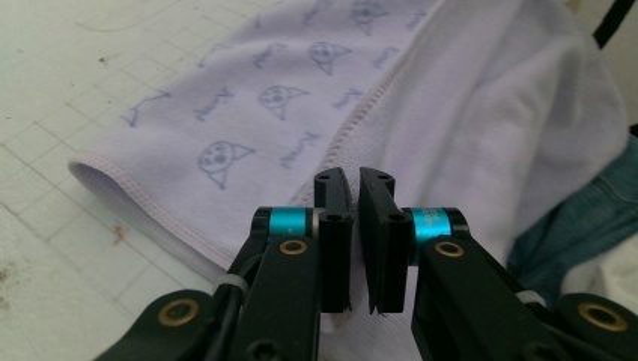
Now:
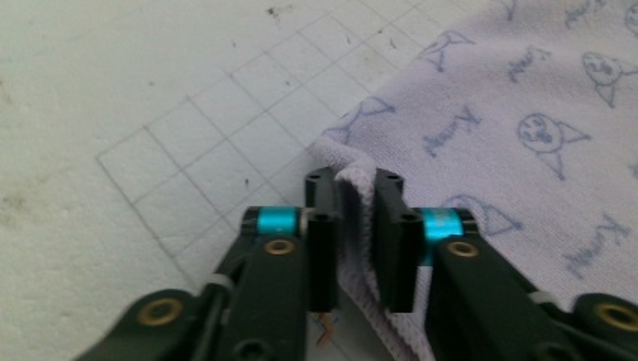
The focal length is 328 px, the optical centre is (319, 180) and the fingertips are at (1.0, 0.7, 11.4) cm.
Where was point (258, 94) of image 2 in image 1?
[87, 111]
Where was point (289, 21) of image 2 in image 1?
[115, 64]
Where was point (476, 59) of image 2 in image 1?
[228, 56]
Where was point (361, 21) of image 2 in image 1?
[168, 55]
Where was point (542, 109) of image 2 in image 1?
[279, 82]
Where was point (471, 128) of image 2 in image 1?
[227, 100]
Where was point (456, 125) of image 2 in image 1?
[217, 100]
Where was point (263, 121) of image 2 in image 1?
[90, 127]
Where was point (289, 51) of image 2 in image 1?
[113, 82]
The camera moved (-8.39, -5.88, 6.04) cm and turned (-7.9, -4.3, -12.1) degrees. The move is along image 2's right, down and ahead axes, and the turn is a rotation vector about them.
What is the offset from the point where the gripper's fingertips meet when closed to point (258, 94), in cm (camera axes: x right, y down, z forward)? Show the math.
Same point in image 1: (87, 111)
Lens distortion: small
Without the rotation = (87, 111) rotated by (7.9, 4.3, 12.1) degrees = (136, 21)
Parallax in x = 136 - 258 = -122 px
Pixels from centre = 136 - 319 = -183 px
Depth = (focal length * move right - pixels from centre * move ahead) / parallax = (328 * (-8.39) - (-183) * 6.04) / (-122) = (-2751.92 - (-1105.32)) / (-122) = -1646.6 / (-122) = 13.5 cm
Right of the camera = (x - centre x) * depth / focal length = (258 - 319) * 13.5 / 328 = -2.5 cm
Down from the camera = (y - centre y) * depth / focal length = (94 - 180) * 13.5 / 328 = -3.5 cm
Offset = (right, down, depth) - fingertips = (-2.5, -3.5, 13.5) - (1.0, 0.7, 11.4) = (-3.5, -4.2, 2.1) cm
Between the fingers? no
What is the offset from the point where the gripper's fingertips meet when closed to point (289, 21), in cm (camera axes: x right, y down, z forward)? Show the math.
Same point in image 1: (115, 64)
Lens distortion: small
Without the rotation = (115, 64) rotated by (7.9, 4.3, 12.1) degrees = (169, -23)
Parallax in x = 169 - 289 = -120 px
Pixels from centre = 169 - 319 = -150 px
Depth = (focal length * move right - pixels from centre * move ahead) / parallax = (328 * (-8.39) - (-150) * 6.04) / (-120) = (-2751.92 - (-906)) / (-120) = -1845.92 / (-120) = 15.4 cm
Right of the camera = (x - centre x) * depth / focal length = (289 - 319) * 15.4 / 328 = -1.4 cm
Down from the camera = (y - centre y) * depth / focal length = (21 - 180) * 15.4 / 328 = -7.5 cm
Offset = (right, down, depth) - fingertips = (-1.4, -7.5, 15.4) - (1.0, 0.7, 11.4) = (-2.4, -8.2, 4.0) cm
Between the fingers? no
